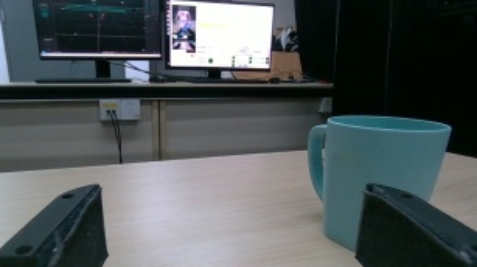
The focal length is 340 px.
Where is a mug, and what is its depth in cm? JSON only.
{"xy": [382, 149], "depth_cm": 24.1}
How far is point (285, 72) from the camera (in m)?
2.057
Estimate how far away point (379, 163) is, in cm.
24.4
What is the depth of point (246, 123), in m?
1.560
